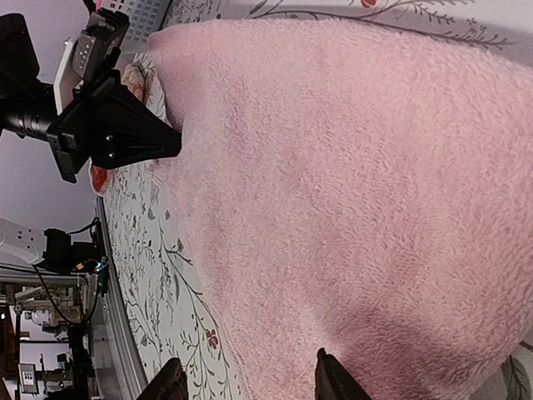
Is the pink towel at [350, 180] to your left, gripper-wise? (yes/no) no
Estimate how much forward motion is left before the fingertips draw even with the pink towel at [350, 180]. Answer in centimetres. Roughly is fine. 5 cm
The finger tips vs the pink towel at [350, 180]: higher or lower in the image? lower
